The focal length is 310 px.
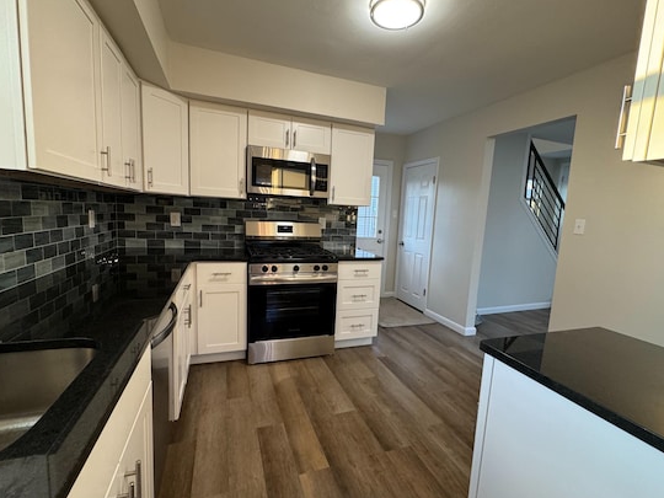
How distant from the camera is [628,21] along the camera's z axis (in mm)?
1812

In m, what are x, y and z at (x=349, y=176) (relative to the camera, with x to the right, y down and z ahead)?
(0.19, -0.72, 3.14)

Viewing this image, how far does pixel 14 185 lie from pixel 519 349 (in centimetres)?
215

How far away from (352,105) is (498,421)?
2706 millimetres

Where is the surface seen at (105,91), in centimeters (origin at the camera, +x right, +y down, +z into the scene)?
(-113, -78, 161)

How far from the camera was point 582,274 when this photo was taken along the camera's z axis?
2.39 meters

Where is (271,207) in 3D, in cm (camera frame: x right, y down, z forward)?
(-61, -42, 322)

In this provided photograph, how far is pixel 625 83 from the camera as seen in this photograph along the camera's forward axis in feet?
7.08

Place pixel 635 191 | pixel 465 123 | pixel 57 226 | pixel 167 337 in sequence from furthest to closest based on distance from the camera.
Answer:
pixel 465 123, pixel 635 191, pixel 57 226, pixel 167 337

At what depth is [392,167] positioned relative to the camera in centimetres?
480

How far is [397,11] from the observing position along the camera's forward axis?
5.70 feet

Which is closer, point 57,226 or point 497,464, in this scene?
point 497,464

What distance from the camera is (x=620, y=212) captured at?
2160 mm

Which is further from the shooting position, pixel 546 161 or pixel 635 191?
pixel 546 161

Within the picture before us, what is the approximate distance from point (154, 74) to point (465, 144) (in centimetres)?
312

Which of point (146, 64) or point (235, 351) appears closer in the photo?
point (146, 64)

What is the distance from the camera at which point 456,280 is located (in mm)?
3665

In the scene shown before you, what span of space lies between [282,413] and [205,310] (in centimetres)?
104

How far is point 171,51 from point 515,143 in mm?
4019

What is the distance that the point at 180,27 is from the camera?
222 centimetres

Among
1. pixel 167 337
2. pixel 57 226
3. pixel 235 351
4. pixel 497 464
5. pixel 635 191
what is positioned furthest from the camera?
pixel 235 351

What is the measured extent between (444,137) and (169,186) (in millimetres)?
3225

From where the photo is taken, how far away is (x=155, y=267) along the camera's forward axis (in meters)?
2.16
